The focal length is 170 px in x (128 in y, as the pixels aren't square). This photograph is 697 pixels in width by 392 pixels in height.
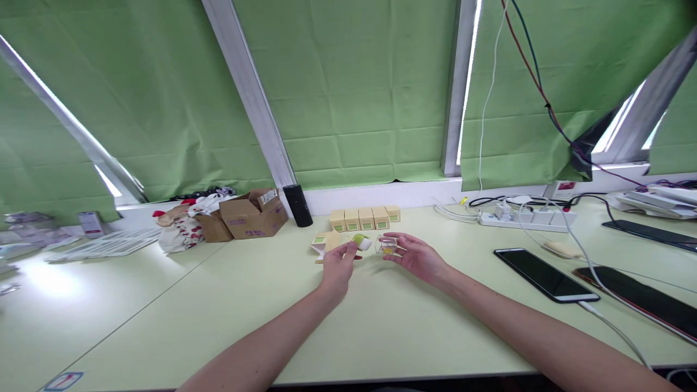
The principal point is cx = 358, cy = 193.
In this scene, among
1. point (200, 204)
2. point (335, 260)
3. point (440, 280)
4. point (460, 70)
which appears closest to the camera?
point (440, 280)

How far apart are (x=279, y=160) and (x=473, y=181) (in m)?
0.838

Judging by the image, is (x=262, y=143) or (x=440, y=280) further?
(x=262, y=143)

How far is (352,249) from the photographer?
365mm

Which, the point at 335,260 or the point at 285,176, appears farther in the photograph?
the point at 285,176

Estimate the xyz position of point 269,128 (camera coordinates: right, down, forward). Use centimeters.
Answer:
(-34.9, -34.0, 68.5)

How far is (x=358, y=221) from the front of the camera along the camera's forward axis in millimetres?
618

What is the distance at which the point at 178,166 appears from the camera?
809mm

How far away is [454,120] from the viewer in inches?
27.06

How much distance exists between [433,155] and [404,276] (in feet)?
2.223

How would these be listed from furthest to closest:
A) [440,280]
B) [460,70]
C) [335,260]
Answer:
[460,70]
[335,260]
[440,280]

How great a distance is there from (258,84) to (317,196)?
58.0 cm

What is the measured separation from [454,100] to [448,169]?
35.1 centimetres

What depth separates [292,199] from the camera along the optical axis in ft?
2.152

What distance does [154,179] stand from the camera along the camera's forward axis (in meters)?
0.854

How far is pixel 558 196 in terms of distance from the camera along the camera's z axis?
762 millimetres

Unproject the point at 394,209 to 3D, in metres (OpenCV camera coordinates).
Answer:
(0.135, 0.079, 0.659)

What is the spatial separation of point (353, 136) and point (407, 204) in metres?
0.469

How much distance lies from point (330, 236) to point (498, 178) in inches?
30.47

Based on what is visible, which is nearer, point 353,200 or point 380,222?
point 380,222

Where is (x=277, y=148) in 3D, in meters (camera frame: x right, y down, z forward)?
(-0.336, -0.252, 0.722)

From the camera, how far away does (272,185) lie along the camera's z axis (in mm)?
832

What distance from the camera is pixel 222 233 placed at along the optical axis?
64.0 cm
